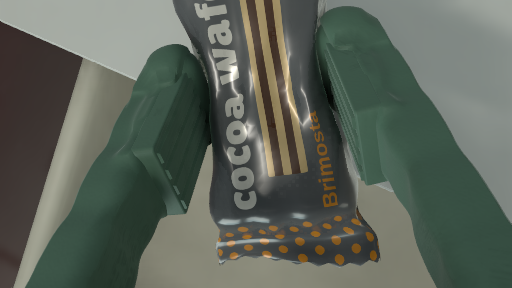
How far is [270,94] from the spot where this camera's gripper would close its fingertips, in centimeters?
1.3

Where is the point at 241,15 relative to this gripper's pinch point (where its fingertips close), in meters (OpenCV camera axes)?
(-0.006, -0.013, -0.014)

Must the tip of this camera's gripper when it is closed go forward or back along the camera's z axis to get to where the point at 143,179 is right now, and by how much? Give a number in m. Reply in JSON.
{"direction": "back", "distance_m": 0.028}

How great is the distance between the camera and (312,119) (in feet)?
0.395

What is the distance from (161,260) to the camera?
0.362 metres

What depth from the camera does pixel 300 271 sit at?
0.336m

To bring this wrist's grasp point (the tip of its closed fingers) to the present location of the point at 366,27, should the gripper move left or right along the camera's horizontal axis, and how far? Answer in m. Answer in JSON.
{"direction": "right", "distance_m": 0.024}

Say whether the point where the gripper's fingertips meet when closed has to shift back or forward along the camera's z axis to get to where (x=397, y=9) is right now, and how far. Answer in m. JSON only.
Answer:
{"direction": "forward", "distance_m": 0.049}

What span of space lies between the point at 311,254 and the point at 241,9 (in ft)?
0.232

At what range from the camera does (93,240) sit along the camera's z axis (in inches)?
3.51

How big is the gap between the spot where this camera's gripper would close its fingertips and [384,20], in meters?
0.074

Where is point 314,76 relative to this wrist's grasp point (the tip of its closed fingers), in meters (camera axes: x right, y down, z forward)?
(0.012, 0.002, -0.015)

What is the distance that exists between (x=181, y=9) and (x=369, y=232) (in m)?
0.078

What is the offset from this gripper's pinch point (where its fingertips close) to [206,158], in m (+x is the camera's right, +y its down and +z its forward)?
(-0.038, 0.029, 0.210)

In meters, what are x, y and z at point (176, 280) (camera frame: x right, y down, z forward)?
(-0.059, 0.102, 0.361)

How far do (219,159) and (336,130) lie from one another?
0.102 feet

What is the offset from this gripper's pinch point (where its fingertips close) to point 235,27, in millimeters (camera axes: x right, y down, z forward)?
(-8, -10, -13)

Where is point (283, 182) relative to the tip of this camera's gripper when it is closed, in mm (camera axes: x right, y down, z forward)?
(5, 29, -11)

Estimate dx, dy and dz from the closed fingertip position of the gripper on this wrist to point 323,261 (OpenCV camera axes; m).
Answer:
(0.017, 0.053, 0.005)

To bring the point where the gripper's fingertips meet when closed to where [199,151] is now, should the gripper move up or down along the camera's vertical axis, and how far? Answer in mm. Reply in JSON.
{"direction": "down", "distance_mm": 21}
